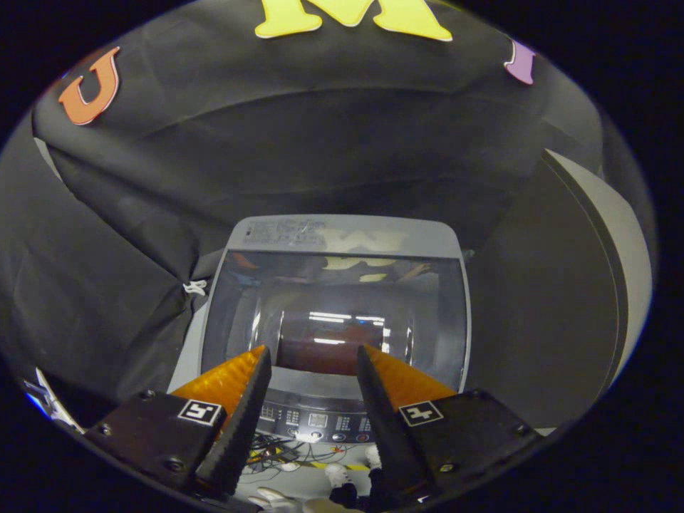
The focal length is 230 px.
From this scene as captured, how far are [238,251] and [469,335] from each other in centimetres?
34.8

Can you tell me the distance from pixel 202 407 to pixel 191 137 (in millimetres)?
611

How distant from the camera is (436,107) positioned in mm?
380

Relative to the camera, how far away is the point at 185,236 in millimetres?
811

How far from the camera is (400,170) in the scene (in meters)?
0.584

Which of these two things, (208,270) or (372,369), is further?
(208,270)

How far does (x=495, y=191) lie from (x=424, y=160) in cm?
32.5

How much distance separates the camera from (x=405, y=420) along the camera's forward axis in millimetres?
62

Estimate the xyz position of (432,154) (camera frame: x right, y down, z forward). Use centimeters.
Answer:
(24.8, -30.9, 52.4)

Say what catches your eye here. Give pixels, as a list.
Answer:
- control panel (316, 422)
- grey panel (630, 263)
- washing machine (335, 313)

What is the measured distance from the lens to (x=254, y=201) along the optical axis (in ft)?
2.179

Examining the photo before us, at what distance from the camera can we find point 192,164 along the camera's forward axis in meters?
0.477

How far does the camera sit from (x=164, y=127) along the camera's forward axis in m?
0.335

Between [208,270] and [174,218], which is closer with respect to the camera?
[174,218]

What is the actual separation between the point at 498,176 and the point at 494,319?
1.992ft

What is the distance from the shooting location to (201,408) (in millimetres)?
57

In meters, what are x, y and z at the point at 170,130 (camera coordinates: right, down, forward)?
(-0.406, -0.362, 0.353)

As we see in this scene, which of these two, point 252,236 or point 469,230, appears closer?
point 252,236
